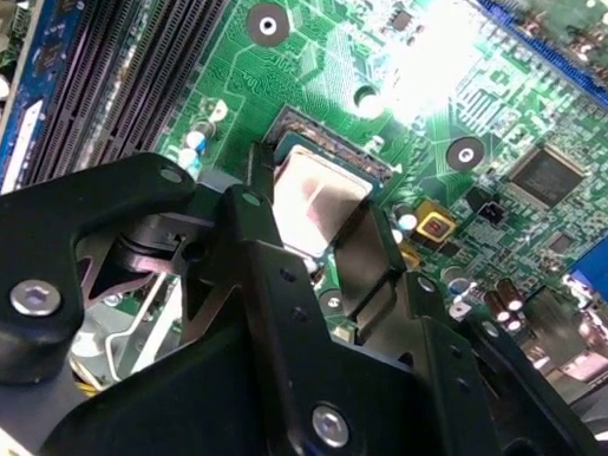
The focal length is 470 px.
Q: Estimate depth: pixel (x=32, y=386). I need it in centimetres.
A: Around 6.4 cm
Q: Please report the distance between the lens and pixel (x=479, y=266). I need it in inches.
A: Around 7.2 in
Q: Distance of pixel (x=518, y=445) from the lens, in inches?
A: Around 4.1 in
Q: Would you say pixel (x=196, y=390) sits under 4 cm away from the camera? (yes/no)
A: No
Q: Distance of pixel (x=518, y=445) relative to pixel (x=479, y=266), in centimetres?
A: Around 8.7 cm
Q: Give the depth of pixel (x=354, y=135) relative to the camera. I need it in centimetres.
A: Around 15.0 cm
